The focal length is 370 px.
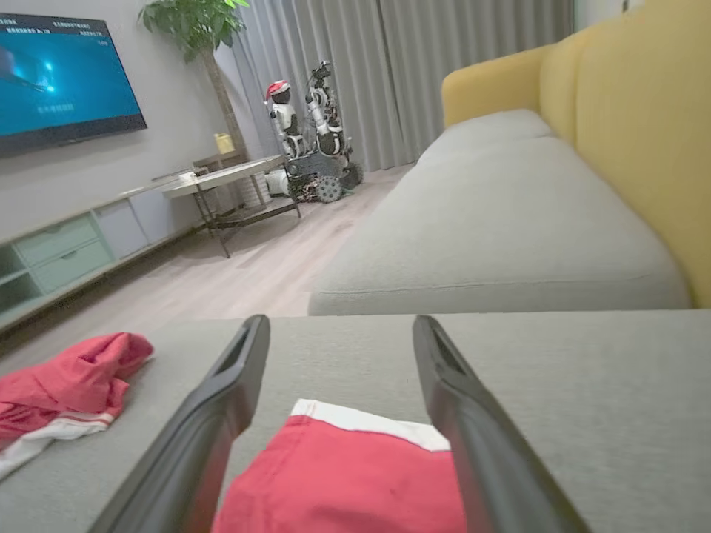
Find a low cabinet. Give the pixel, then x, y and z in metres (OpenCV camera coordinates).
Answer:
(12, 267), at (-1.696, 0.000, 1.688)

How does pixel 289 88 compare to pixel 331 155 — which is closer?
pixel 331 155

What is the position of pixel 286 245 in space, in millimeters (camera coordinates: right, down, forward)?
(-404, -120, 2132)

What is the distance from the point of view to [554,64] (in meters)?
1.69

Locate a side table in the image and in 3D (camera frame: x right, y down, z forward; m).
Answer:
(226, 178), at (-0.734, -0.500, 2.086)

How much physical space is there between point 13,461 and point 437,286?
1.788 ft

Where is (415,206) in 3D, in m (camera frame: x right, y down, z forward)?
(0.134, -0.131, 0.838)

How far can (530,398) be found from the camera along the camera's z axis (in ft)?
0.85

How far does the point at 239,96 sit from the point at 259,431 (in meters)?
4.08

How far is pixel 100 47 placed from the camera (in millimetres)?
2381

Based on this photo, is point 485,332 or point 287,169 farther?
point 287,169

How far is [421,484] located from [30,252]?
2262 millimetres

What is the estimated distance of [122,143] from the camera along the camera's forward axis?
8.399 ft

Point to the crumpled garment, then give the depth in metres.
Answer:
(49, 393), 0.342 metres

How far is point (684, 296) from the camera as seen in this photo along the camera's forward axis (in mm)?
476

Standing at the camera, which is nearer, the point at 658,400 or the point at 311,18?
the point at 658,400

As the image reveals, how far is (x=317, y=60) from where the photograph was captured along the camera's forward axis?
11.759 feet

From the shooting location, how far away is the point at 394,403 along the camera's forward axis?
285 millimetres

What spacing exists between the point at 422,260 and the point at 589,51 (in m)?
1.00

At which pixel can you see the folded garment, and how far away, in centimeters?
[352,474], 18.2 centimeters

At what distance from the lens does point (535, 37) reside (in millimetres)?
2993
